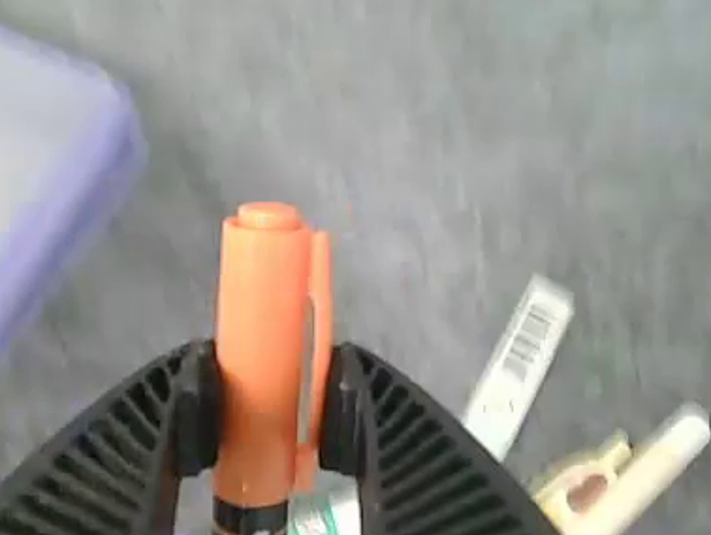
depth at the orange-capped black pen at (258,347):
12.1cm.
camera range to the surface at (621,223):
30.9cm.
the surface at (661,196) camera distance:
31.2cm.
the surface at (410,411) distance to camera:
11.6cm.
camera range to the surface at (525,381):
29.5cm.
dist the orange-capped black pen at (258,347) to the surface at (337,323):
18.0cm.
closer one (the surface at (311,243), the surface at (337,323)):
The surface at (311,243).
